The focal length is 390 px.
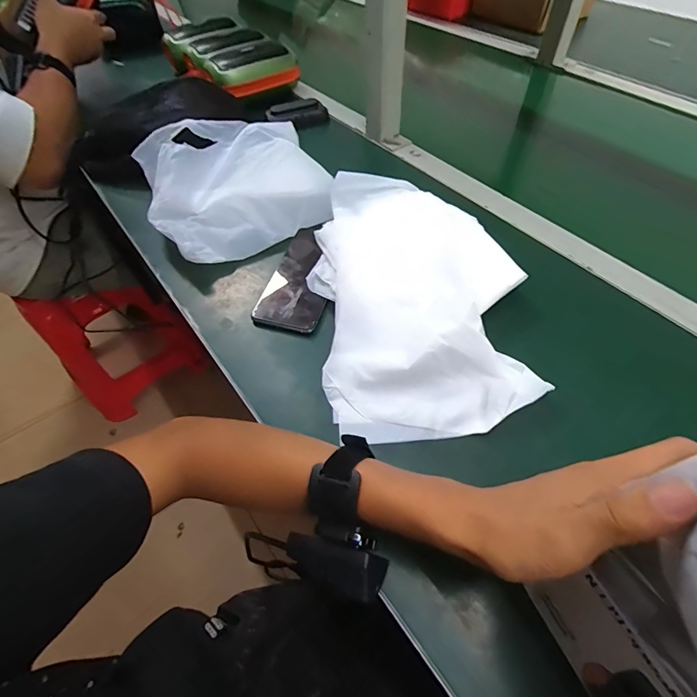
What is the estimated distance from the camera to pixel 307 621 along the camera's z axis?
423mm

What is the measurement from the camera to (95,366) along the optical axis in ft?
4.166

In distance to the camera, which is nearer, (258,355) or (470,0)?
(258,355)

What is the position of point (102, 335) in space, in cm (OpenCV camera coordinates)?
(-94.5, -4.9, 150.1)

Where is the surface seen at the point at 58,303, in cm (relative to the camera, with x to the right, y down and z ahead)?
(-69.7, -10.9, 93.9)

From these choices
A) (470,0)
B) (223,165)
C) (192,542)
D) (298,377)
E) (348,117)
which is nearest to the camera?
(298,377)

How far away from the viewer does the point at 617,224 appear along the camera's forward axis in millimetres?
705

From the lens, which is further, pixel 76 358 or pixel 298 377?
pixel 76 358

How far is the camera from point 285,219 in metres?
0.495

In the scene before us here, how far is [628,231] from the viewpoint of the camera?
2.300 feet

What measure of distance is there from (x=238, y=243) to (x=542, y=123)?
767mm

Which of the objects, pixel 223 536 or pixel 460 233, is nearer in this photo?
pixel 460 233

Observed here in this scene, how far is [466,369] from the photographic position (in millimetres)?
353

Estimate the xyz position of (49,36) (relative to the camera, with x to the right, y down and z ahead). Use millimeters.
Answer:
(-491, -514, 643)

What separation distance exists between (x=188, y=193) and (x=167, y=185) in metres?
0.027

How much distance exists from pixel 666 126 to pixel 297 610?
0.889 meters

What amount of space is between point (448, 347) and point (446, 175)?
35.3 centimetres

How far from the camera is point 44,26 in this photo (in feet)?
2.093

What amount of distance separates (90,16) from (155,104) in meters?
0.297

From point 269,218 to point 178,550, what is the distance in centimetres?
99.4

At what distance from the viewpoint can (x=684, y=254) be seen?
0.668 m

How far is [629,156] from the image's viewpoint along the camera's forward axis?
66.6cm

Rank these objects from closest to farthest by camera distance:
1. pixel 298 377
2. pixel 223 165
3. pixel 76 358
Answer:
pixel 298 377, pixel 223 165, pixel 76 358
